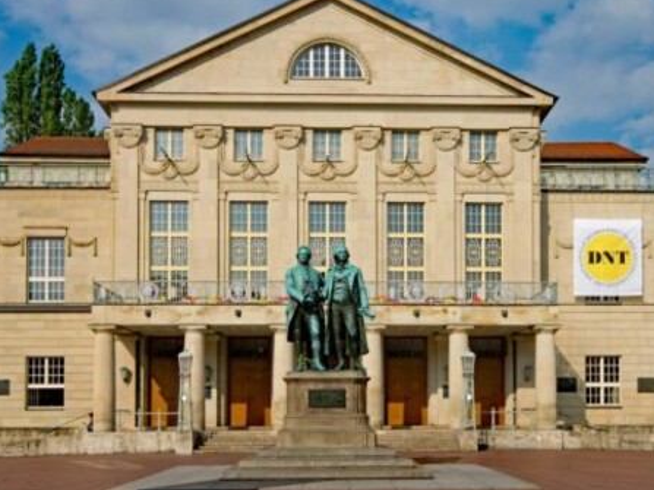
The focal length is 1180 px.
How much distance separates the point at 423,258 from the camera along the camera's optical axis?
1994 inches

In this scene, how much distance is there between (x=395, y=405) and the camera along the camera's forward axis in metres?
51.0

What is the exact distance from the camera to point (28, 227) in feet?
170

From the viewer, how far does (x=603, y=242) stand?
172ft

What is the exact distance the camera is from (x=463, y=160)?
51354 millimetres

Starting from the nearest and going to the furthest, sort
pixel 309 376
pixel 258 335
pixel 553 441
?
pixel 309 376 → pixel 553 441 → pixel 258 335

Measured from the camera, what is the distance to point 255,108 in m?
51.0

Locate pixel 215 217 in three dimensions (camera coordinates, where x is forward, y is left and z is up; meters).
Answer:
(50.31, 4.74, 1.18)

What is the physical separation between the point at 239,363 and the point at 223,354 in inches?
38.8

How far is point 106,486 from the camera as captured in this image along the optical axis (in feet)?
81.6

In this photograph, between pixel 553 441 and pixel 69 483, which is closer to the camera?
pixel 69 483

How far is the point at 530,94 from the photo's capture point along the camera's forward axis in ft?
167

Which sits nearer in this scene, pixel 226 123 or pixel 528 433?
pixel 528 433

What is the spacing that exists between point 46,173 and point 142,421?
1192 cm

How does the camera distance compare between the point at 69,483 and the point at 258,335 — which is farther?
the point at 258,335

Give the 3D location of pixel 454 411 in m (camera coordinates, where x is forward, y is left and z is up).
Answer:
(45.41, -4.92, -6.44)

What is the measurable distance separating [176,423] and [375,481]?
2816cm

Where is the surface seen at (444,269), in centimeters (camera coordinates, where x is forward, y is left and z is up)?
(5008, -498, -106)

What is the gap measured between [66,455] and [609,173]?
27.5m

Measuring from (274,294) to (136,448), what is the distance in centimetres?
955

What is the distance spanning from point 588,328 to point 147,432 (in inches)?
812

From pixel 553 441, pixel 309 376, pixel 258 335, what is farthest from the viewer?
pixel 258 335

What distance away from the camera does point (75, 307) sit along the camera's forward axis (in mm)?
50966
